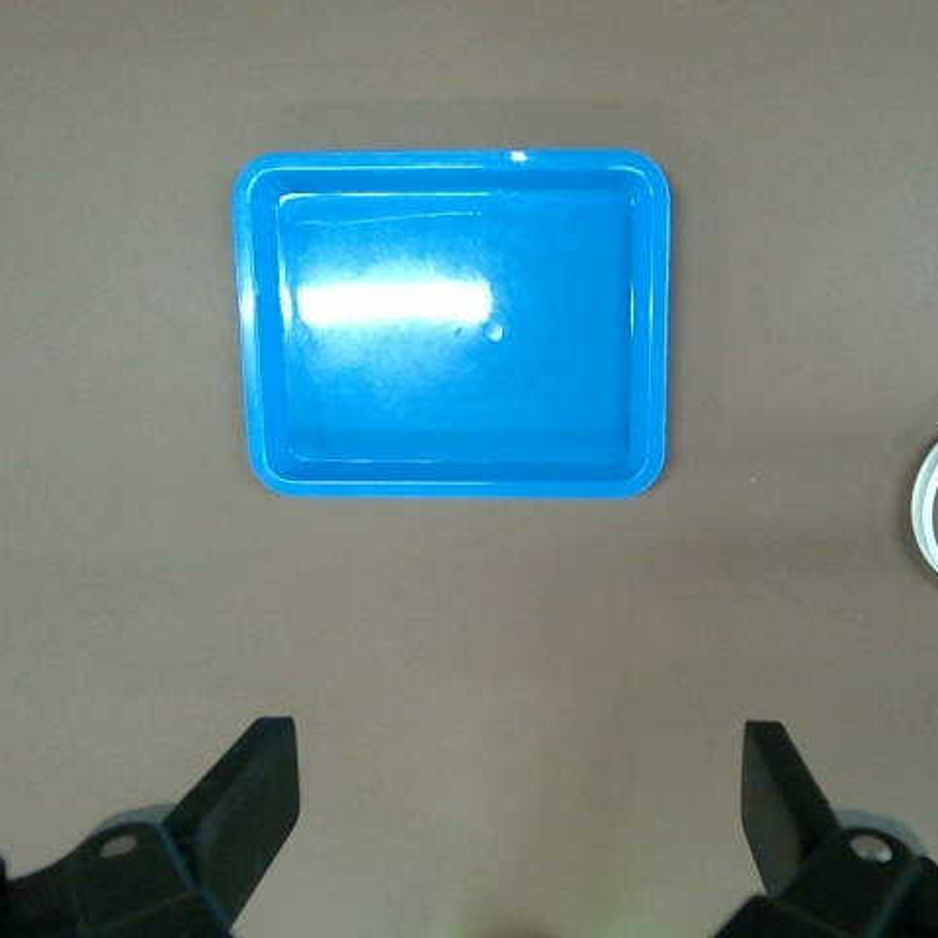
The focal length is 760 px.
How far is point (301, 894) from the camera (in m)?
0.704
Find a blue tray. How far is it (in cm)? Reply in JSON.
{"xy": [454, 313], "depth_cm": 61.2}
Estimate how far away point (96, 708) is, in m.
0.673
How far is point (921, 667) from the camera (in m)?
0.660
